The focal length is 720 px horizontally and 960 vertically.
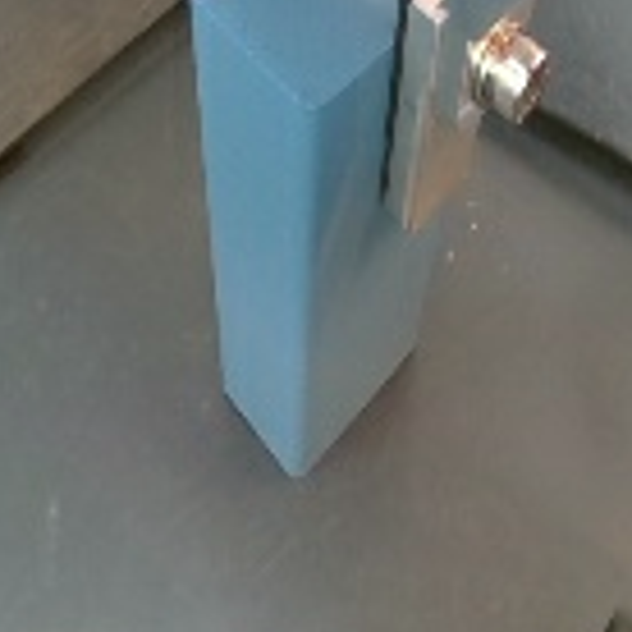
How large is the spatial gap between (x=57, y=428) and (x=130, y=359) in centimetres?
2.4

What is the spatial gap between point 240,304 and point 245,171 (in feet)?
0.124

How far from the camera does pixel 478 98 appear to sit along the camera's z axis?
11.9 centimetres

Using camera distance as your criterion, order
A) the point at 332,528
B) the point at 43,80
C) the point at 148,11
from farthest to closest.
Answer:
the point at 148,11
the point at 43,80
the point at 332,528

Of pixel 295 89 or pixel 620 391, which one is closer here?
pixel 295 89

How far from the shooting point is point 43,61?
243 millimetres

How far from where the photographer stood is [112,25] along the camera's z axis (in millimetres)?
257

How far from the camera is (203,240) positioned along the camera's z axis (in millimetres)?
228

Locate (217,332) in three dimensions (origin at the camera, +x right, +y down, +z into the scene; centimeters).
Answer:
(-2.9, 0.3, 21.2)

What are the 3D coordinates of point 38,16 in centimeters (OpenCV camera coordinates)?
(-9.6, -7.8, 24.1)

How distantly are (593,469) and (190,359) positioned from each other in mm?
112

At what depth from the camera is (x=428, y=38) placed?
0.113 metres

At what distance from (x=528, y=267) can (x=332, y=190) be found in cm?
11.2

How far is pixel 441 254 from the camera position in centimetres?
22.6

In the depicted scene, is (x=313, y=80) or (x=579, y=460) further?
(x=579, y=460)

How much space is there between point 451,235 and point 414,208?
93 millimetres

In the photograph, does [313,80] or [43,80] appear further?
[43,80]

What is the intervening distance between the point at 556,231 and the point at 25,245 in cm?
17.0

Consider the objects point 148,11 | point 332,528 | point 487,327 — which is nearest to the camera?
point 332,528

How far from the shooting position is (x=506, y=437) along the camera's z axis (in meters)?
0.196

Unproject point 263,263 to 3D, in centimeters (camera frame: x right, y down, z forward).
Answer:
(-1.1, -0.9, 15.3)

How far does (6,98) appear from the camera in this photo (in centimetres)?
23.6

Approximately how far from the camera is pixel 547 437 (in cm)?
19.6
